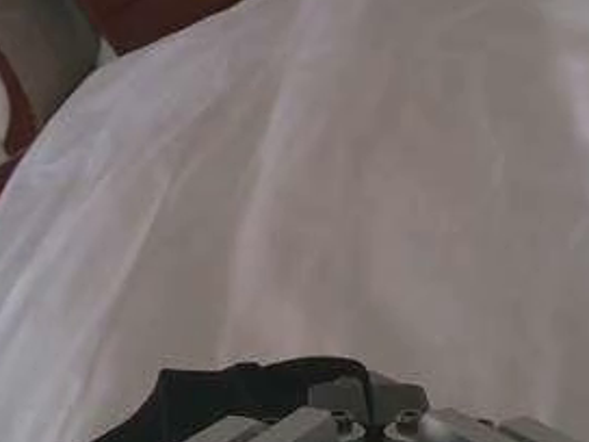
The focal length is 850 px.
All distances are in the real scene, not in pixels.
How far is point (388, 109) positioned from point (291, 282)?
7.68 inches

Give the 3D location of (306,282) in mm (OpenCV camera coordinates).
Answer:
(8, 42, 574)

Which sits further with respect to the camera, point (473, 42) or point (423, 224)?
point (473, 42)

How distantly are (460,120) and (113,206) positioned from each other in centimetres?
38.6

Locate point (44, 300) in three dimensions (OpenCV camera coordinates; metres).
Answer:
(-0.229, 0.073, 0.785)

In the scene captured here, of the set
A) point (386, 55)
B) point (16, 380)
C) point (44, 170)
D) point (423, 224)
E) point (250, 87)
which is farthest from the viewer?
point (44, 170)

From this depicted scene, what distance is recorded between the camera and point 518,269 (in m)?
0.464

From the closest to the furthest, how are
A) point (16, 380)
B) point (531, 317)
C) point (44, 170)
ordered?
1. point (531, 317)
2. point (16, 380)
3. point (44, 170)

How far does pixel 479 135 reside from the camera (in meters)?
0.597

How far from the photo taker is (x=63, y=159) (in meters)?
1.135

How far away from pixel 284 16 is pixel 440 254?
631mm

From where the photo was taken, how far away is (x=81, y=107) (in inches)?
51.22

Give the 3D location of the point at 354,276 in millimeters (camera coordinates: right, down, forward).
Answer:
(38, 36, 547)

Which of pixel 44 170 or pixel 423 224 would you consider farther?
pixel 44 170

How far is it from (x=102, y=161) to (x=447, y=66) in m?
0.477

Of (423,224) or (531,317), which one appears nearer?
(531,317)

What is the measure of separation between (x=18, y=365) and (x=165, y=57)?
0.617 metres

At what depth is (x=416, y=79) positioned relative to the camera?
2.354 feet

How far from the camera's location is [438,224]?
54.0cm

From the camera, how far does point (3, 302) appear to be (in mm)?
863

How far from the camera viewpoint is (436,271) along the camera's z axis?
0.504 m

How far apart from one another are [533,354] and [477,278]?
75mm

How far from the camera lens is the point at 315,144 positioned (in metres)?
0.726
